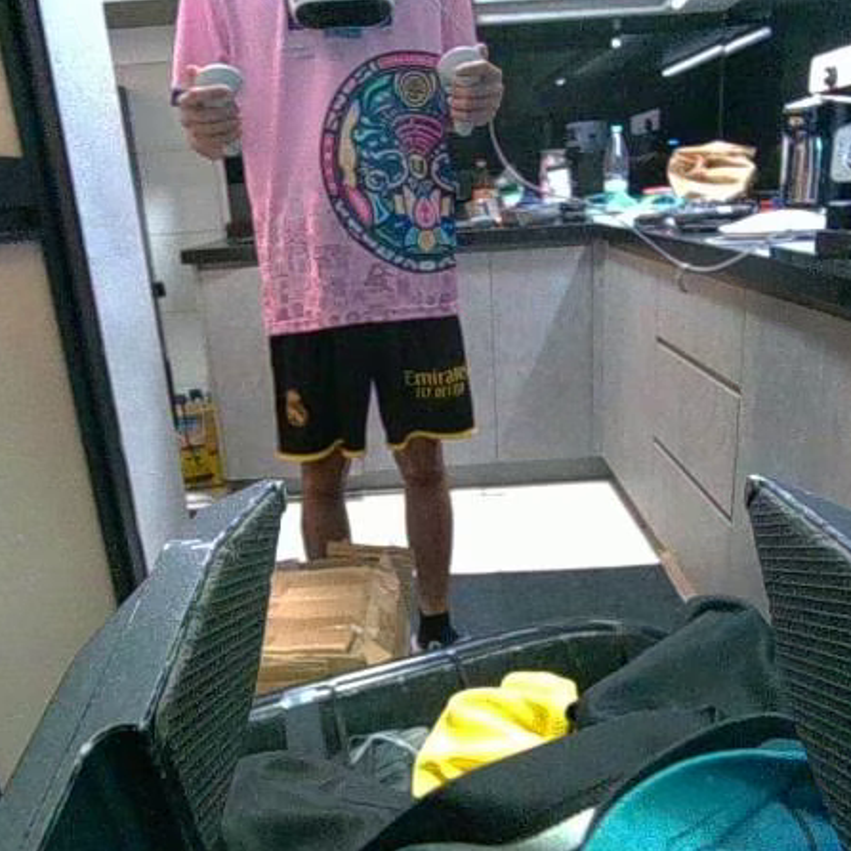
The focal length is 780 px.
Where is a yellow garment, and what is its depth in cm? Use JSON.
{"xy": [489, 726], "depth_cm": 34.9}
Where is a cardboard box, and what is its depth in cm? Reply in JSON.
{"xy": [340, 607], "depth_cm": 102.4}
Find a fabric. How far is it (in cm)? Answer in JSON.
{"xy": [344, 107], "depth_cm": 122.4}
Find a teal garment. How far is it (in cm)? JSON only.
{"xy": [743, 808], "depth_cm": 20.8}
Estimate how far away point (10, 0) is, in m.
0.907
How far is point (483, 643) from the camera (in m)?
0.426
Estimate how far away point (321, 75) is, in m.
1.212
